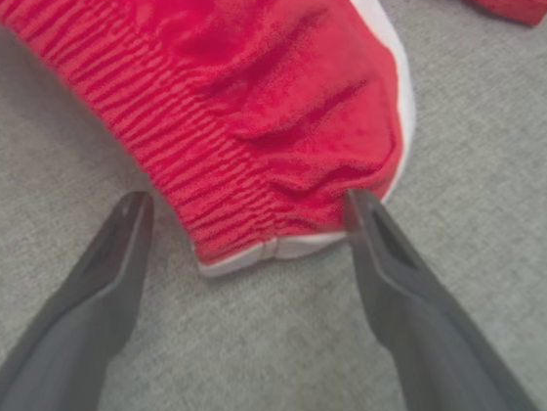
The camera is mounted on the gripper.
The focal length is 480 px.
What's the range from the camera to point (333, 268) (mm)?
115 millimeters.
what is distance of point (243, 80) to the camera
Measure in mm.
Approximately 94 millimeters.
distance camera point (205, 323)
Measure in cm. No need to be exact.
Depth: 11 centimeters.
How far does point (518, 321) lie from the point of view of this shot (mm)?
114 millimeters or so.
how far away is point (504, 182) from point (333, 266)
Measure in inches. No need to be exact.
Around 2 inches, point to point.
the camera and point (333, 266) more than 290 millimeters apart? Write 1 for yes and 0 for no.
0
